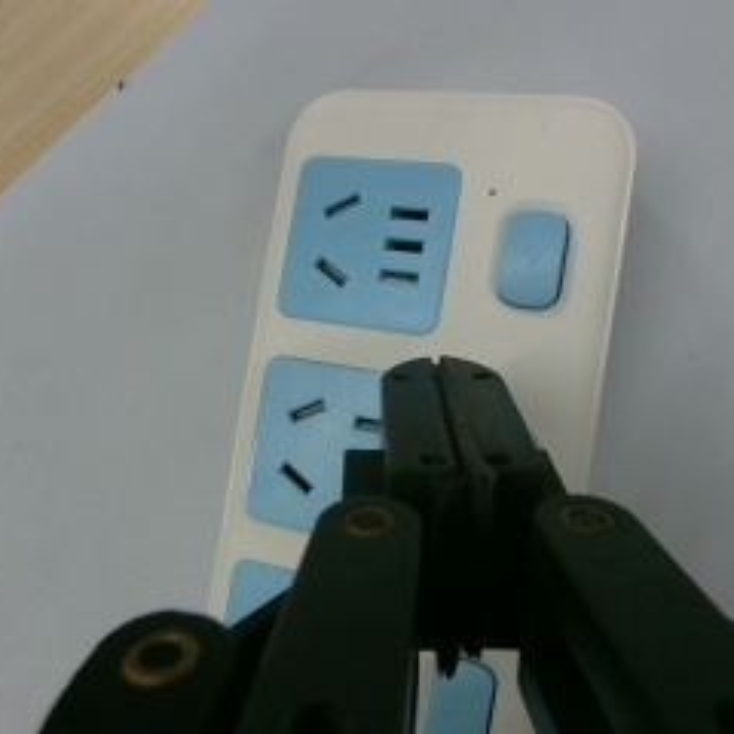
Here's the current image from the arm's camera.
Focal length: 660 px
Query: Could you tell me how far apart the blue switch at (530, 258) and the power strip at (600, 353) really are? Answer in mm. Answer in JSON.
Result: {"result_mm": 22}
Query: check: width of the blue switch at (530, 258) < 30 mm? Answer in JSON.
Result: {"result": true}
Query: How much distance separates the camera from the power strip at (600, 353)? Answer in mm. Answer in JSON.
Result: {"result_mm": 120}
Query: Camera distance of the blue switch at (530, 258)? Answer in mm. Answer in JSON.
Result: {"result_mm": 124}
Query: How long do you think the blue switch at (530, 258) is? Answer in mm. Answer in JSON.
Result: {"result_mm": 19}
